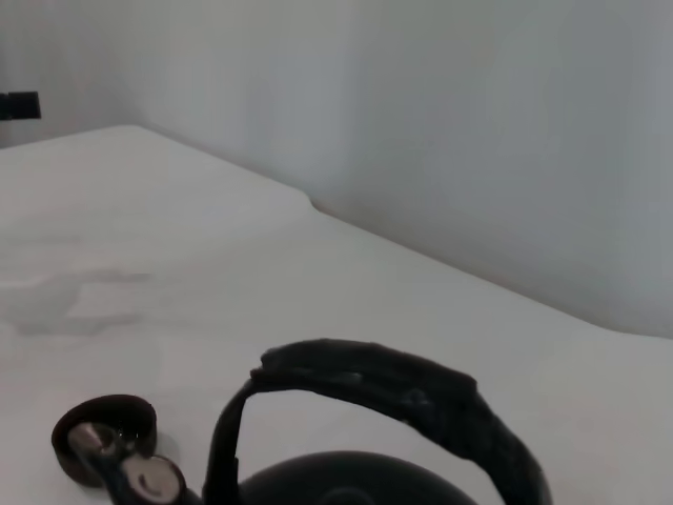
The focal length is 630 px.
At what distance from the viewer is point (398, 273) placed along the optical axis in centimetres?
55.3

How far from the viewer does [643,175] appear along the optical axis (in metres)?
0.45

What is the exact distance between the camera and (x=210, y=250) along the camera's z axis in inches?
23.09

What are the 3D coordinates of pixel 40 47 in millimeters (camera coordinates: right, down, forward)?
(-546, -372, 1158)

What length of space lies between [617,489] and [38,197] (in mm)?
632

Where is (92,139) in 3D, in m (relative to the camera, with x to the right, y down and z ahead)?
(-0.356, -0.163, 0.909)

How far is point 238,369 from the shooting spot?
42.3 centimetres

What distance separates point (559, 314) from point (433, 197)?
0.546ft

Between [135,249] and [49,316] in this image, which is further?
[135,249]

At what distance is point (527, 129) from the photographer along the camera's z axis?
0.51 metres

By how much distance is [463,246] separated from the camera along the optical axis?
59.0 cm

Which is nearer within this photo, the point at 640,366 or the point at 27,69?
the point at 640,366

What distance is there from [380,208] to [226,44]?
11.14 inches

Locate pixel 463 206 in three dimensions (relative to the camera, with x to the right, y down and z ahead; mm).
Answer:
(108, -43, 577)

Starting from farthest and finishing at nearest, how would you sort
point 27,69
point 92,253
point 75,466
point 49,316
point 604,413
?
1. point 27,69
2. point 92,253
3. point 49,316
4. point 604,413
5. point 75,466

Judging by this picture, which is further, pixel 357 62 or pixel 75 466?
pixel 357 62

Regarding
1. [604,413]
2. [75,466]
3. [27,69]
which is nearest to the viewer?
[75,466]

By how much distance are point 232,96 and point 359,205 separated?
0.763 feet

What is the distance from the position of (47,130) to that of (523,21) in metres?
1.04

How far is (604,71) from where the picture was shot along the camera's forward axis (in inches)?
17.55

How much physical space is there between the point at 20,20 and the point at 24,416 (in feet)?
3.44

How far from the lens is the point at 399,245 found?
602 mm

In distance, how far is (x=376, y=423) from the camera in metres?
0.38
